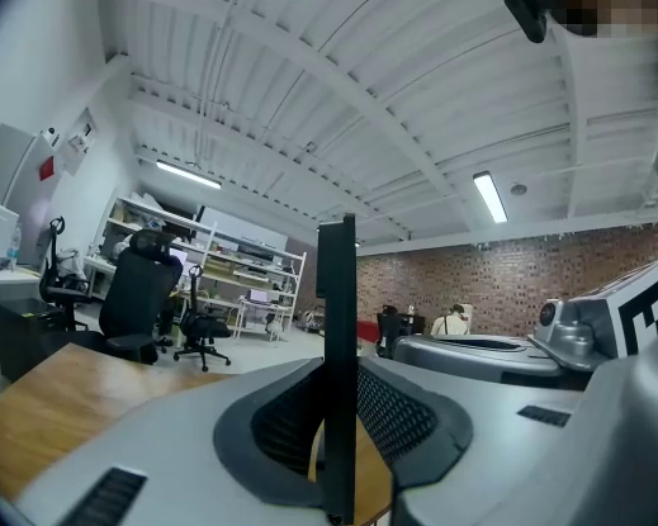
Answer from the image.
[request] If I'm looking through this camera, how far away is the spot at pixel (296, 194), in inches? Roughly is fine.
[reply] 136
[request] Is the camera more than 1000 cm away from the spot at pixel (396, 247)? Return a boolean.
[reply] false
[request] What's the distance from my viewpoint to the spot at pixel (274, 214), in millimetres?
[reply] 4151
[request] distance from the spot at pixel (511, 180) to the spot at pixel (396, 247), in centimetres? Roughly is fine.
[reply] 263
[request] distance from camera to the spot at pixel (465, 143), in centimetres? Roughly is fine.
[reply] 153
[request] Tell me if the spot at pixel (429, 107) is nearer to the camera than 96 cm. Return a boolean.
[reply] false
